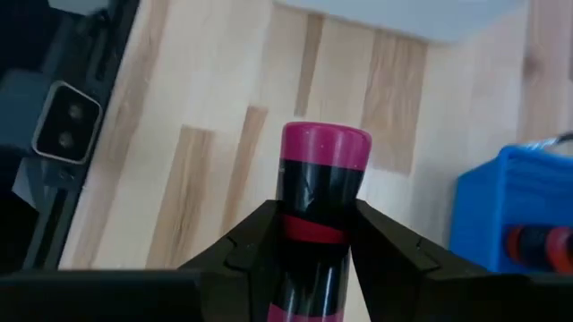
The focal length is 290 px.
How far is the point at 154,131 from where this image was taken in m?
0.21

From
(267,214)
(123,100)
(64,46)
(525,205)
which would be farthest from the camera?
(525,205)

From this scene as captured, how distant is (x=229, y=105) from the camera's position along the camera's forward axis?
0.22m

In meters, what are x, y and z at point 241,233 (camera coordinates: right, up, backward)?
(-0.012, -0.019, -0.076)

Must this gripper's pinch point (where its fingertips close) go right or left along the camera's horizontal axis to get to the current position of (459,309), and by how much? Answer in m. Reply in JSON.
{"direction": "right", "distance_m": 0.018}

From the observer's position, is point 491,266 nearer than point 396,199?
Yes

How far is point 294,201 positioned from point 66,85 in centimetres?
15.6

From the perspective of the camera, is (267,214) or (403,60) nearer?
(267,214)

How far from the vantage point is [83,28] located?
191mm

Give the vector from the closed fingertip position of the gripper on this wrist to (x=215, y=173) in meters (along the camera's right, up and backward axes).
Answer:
(-0.063, 0.011, -0.103)

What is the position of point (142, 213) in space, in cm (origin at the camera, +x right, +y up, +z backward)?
(-10.1, -3.5, -20.3)

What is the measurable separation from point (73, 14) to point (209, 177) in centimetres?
13.5

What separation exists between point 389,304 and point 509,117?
24.9 centimetres

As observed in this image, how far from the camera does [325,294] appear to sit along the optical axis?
0.10 metres

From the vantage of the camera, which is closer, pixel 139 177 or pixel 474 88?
pixel 139 177

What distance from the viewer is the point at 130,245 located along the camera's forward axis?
200 millimetres

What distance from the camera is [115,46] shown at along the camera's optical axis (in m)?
0.22

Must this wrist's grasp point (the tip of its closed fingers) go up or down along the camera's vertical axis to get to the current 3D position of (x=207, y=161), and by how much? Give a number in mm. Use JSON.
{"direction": "up", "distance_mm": 20}

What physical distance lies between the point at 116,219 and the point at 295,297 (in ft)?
0.52

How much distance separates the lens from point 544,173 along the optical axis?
0.640 ft

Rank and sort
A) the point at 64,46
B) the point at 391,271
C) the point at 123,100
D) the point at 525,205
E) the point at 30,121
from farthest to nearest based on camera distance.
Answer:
the point at 525,205, the point at 123,100, the point at 64,46, the point at 30,121, the point at 391,271

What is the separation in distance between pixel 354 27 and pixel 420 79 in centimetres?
7.0

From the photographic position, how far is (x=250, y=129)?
0.22m

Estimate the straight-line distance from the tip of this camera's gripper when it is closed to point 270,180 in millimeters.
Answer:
110

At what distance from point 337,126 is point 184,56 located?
171mm

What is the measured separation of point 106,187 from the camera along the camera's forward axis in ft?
0.67

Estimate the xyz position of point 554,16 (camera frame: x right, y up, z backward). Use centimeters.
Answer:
(24.2, 13.2, -26.2)
